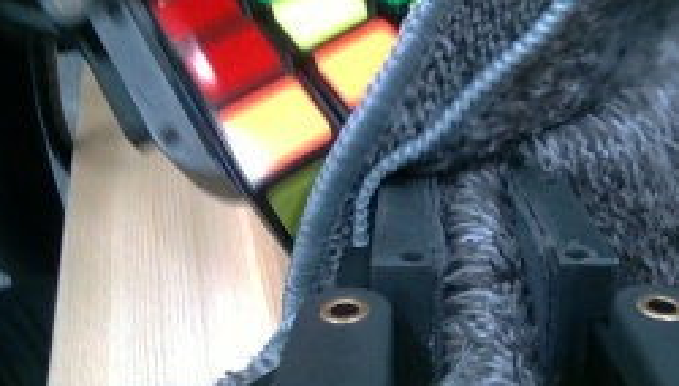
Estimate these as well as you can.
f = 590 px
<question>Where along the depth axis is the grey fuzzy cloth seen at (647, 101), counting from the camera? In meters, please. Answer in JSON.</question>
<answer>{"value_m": 0.094}</answer>
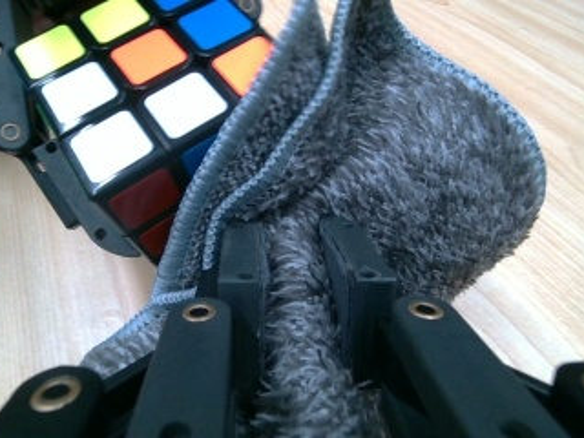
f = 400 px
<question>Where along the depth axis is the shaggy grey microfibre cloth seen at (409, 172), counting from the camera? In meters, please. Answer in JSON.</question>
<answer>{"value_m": 0.102}</answer>
